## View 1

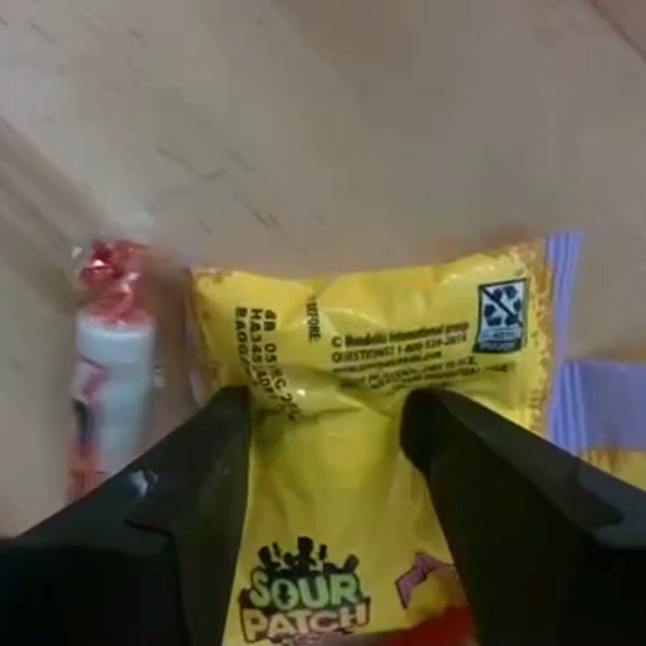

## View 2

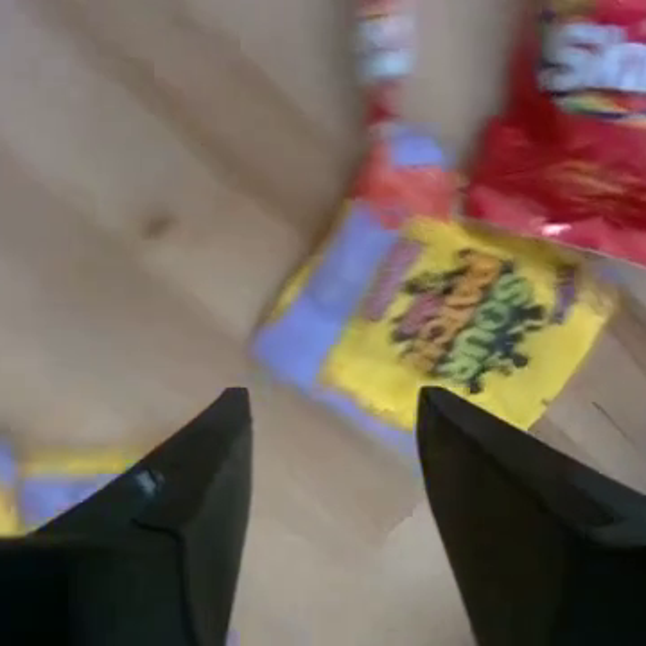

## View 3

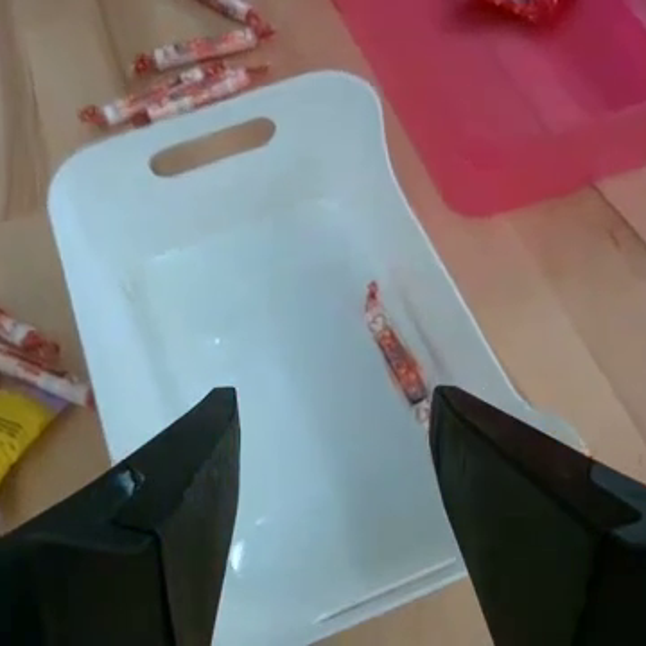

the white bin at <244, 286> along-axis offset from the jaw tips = 18.3 centimeters
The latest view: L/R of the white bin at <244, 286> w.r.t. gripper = Left
